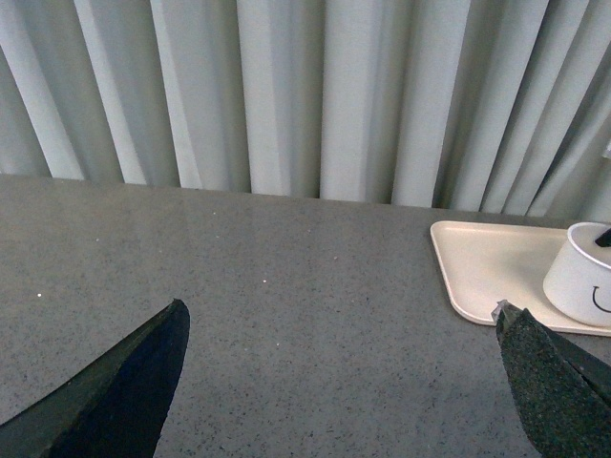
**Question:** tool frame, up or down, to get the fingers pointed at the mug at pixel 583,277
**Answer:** The gripper should go down.

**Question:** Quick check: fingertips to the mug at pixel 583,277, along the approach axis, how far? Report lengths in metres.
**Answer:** 0.249 metres.

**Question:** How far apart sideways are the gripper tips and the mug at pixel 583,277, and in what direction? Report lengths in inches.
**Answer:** Roughly 11.4 inches to the right.

